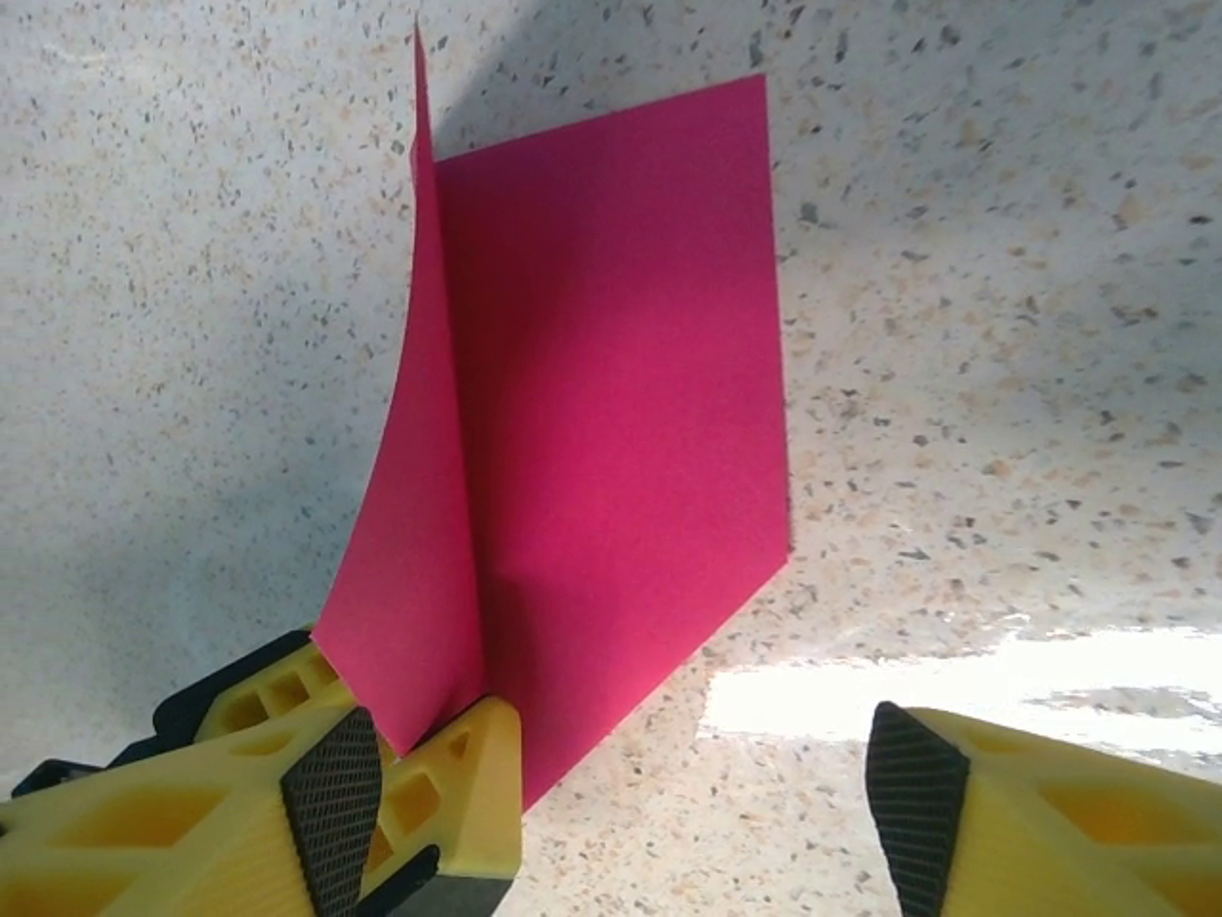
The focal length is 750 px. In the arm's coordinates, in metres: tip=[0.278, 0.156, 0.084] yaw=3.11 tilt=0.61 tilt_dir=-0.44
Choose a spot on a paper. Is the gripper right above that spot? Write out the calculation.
Paper: at (611, 383)
Where the gripper would land: (820, 559)
Offset right in the picture: about -0.049 m
Offset up in the picture: about 0.034 m
Picture right, in the arm's axes = (cos(yaw), sin(yaw)) = (cos(3.11), sin(3.11)) = (-1.000, 0.032)
Picture up, in the arm's axes = (-sin(yaw), cos(yaw)) = (-0.032, -1.000)
Move = offset right * picture right + offset up * picture up = -0.049 * (-1.000, 0.032) + 0.034 * (-0.032, -1.000) = (0.048, -0.036) m
Goal = tip + move = (0.278, 0.156) + (0.048, -0.036) = (0.326, 0.120) m
Distance to move = sqrt(0.048^2 + (-0.036)^2) = 0.060 m
Lined up (within 0.02 m)? 0.060 >= 0.02, so no
